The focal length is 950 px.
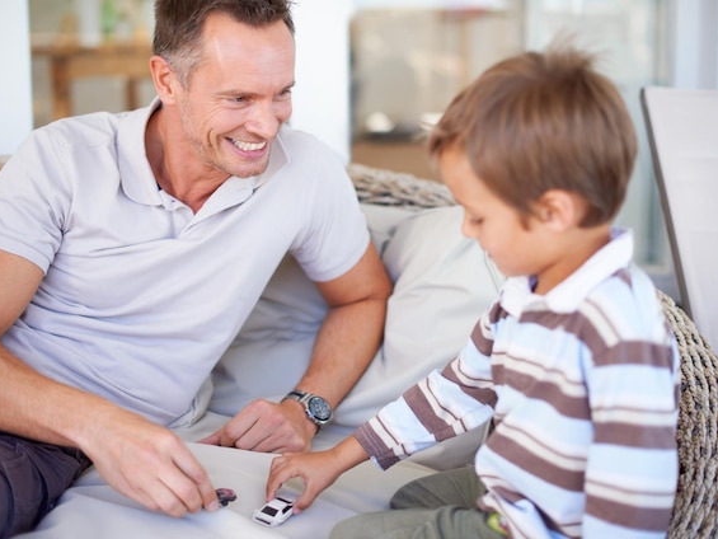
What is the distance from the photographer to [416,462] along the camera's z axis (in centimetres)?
181

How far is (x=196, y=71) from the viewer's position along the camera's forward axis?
1787 millimetres

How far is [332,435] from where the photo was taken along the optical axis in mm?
1947

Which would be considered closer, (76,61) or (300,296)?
(300,296)

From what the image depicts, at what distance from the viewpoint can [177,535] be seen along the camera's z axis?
1.37 metres

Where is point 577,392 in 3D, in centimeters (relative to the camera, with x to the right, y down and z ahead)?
(27, 15, 115)

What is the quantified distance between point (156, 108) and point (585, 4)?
2569 millimetres

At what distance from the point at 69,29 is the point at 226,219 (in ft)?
14.0

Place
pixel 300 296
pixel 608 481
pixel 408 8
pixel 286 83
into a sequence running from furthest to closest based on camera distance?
pixel 408 8
pixel 300 296
pixel 286 83
pixel 608 481

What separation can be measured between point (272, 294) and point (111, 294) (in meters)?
0.42

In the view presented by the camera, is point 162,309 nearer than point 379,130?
Yes

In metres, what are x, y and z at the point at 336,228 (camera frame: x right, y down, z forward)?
(-0.05, -0.09, 1.96)

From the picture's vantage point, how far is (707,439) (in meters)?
1.46

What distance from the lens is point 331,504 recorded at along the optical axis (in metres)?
1.53

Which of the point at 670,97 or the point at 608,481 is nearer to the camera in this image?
the point at 608,481

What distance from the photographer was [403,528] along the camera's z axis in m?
1.30

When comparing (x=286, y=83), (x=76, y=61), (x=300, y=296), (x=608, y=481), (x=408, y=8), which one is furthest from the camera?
(x=408, y=8)

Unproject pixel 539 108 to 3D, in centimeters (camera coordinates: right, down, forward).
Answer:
(22, -19, 113)

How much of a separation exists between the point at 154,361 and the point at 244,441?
0.77 feet

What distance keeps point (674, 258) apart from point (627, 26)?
5.42ft

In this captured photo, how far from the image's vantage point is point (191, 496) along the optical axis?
1.36 meters

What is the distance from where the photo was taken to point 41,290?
1.84 m

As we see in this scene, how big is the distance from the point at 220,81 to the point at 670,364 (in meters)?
0.99
